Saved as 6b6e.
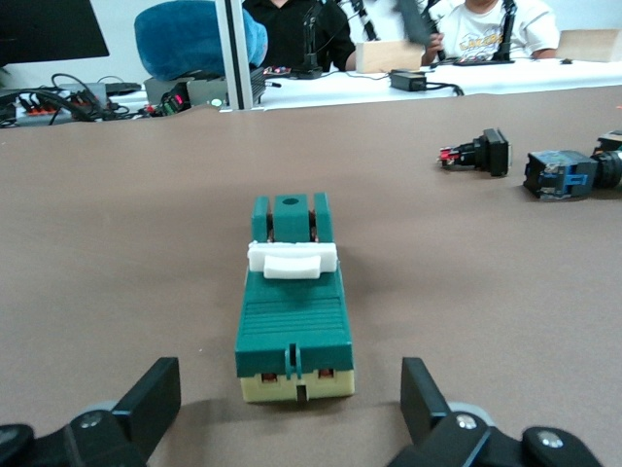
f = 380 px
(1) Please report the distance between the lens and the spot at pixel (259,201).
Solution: 8 inches
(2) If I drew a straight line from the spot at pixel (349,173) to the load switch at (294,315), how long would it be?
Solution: 10 inches
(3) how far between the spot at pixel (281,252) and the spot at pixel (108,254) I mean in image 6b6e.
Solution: 6 inches
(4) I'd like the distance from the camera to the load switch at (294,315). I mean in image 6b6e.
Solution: 6 inches
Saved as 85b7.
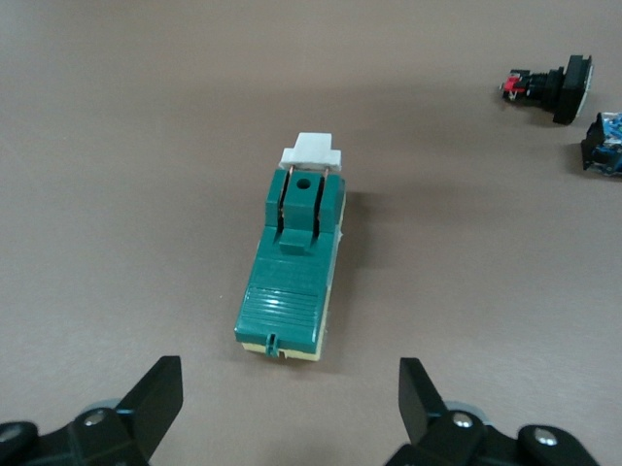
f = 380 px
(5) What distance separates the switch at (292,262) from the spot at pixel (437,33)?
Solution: 13 inches
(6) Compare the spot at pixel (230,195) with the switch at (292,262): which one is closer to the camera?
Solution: the switch at (292,262)
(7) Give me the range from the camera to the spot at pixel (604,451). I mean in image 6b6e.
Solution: 5 inches
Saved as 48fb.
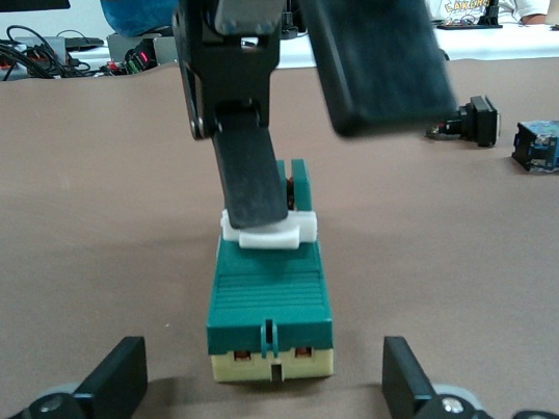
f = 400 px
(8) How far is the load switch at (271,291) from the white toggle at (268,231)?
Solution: 1 inch
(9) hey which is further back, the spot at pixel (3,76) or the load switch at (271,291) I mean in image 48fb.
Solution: the spot at pixel (3,76)
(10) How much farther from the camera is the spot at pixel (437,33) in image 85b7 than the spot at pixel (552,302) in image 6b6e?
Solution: 8 inches
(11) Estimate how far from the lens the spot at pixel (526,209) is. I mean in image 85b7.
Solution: 11 inches
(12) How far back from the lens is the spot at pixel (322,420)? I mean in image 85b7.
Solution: 8 inches
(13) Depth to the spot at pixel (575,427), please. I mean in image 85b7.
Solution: 7 inches
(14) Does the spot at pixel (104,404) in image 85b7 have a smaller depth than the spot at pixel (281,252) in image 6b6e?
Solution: no
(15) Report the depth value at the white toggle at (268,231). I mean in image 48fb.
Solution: 7 inches
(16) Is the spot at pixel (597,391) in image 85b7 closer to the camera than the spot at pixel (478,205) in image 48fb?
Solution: yes
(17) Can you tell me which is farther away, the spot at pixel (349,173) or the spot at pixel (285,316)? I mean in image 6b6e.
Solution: the spot at pixel (349,173)
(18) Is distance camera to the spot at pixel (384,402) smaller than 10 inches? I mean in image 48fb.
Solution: yes
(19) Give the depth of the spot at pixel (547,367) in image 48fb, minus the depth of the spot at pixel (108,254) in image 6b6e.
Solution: -4 inches
